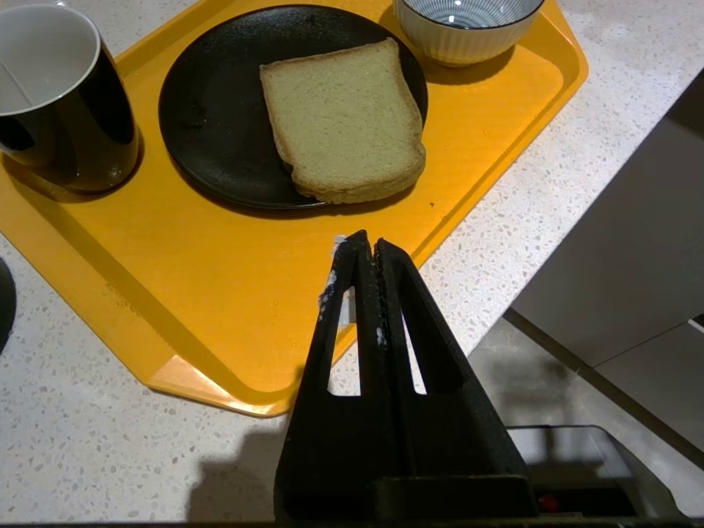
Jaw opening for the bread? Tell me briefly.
I'd say 4 inches.
